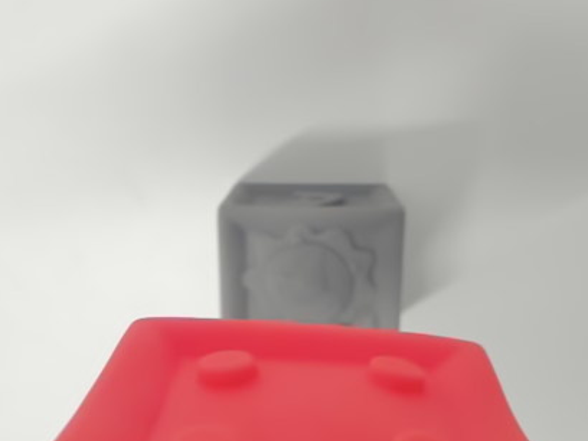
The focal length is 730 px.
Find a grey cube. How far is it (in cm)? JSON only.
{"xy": [313, 254], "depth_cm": 21.3}
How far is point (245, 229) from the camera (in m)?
0.21
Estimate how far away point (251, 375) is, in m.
0.09
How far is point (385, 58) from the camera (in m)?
0.24
